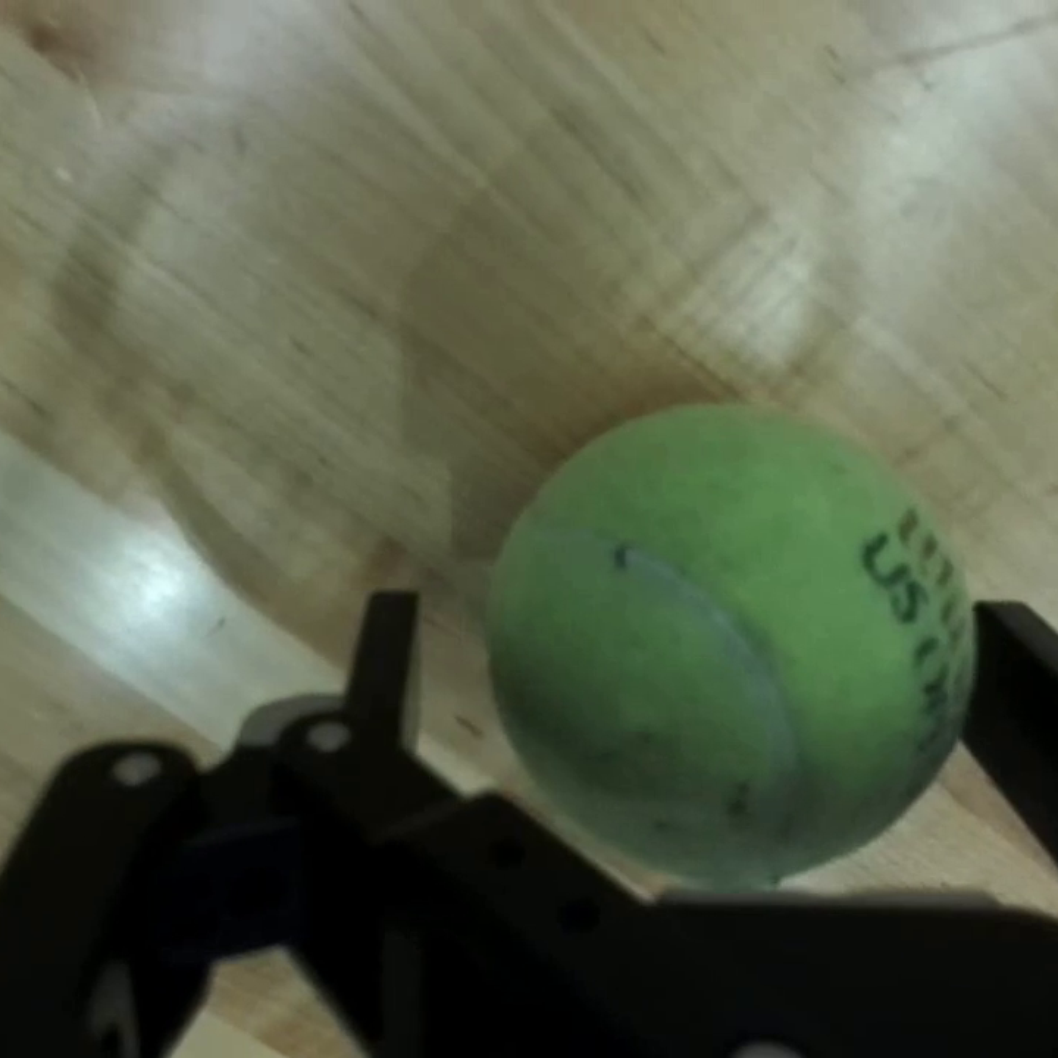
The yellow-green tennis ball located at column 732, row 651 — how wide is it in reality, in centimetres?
6.0 centimetres
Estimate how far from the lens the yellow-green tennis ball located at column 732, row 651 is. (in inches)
4.8 inches
